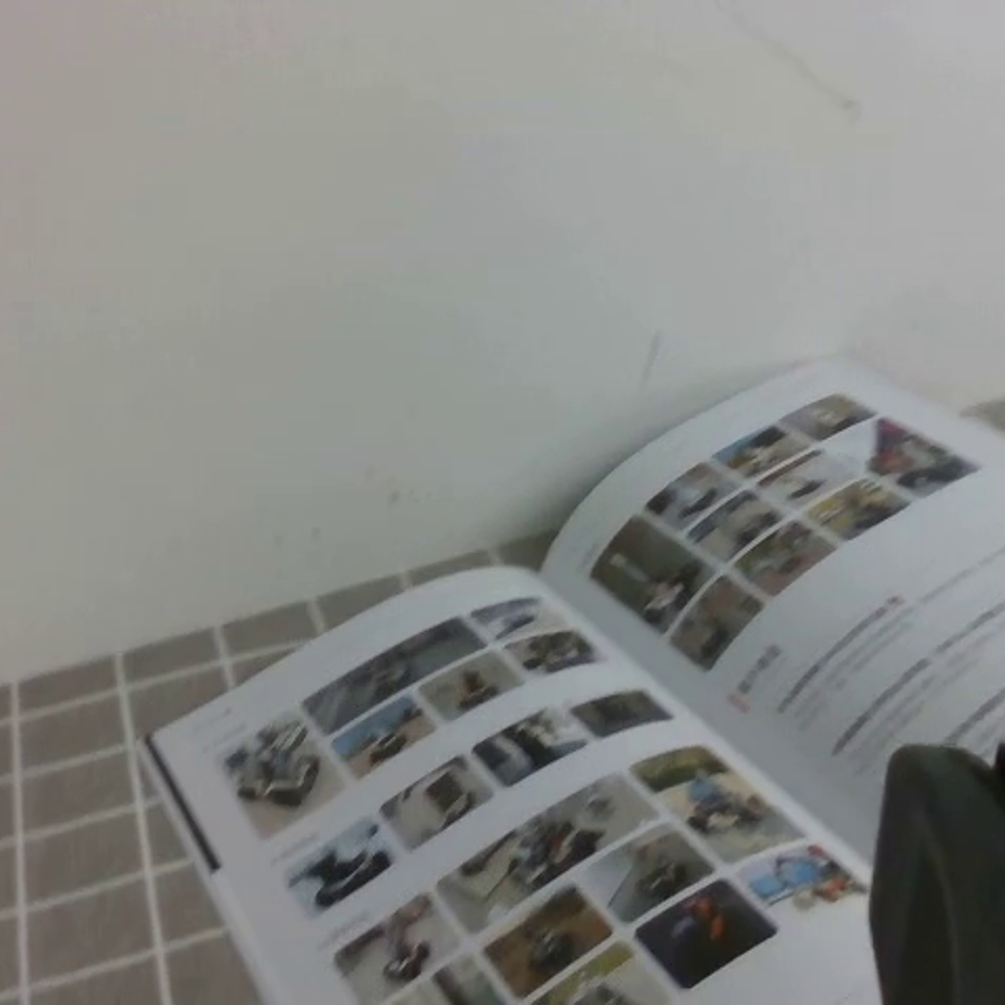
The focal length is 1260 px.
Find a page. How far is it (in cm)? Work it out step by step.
Pixel: (453, 807)
Edge pixels: (162, 787), (775, 787)
Apparent size = 775 − 162 = 613 px
True size ≈ 25.6 cm
Depth = focal length × true size / apparent size = 1260 × 25.6 / 613 = 52.6 cm
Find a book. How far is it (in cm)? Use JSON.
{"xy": [587, 779], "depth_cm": 49.8}
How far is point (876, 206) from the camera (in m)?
0.623
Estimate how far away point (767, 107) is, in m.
0.570
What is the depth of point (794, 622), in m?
0.553
